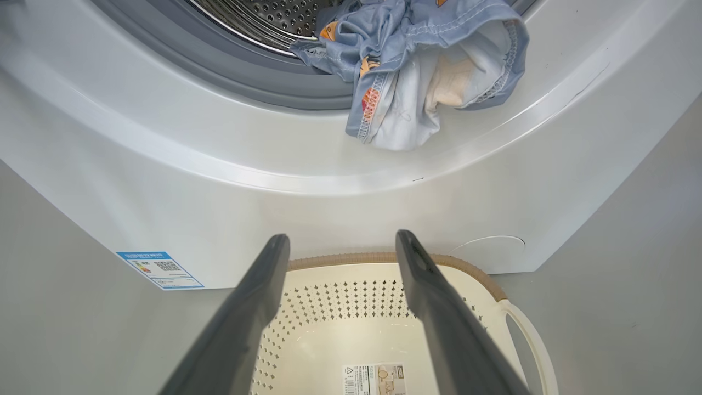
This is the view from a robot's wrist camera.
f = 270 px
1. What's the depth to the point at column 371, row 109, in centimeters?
Looks like 18.2 cm.
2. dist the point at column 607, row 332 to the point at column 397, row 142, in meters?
Around 0.448 m.
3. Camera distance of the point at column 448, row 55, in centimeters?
Depth: 17.7 cm.
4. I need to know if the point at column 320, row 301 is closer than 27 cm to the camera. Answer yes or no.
no
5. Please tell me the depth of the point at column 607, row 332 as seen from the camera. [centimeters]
Around 36.7 cm.
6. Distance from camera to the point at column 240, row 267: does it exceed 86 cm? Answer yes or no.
no
